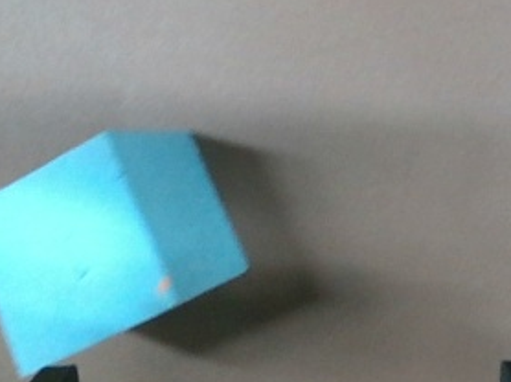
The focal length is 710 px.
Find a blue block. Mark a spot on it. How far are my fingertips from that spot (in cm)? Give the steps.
Where the fingertips would meet: pixel (291, 371), depth ≈ 16.4 cm
Blue block: pixel (116, 234), depth ≈ 21.9 cm
Ahead = object depth − fingertip depth = 21.9 − 16.4 = 5.5 cm
Right of the fingertips ≈ -5.7 cm
Down from the fingertips ≈ -2.2 cm
Straight-line distance = √(ahead² + right² + down²) = √(5.5² + (-5.7)² + (-2.2)²) = 8.2 cm
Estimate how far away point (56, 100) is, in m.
0.291
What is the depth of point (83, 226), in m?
0.221
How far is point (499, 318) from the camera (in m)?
0.247
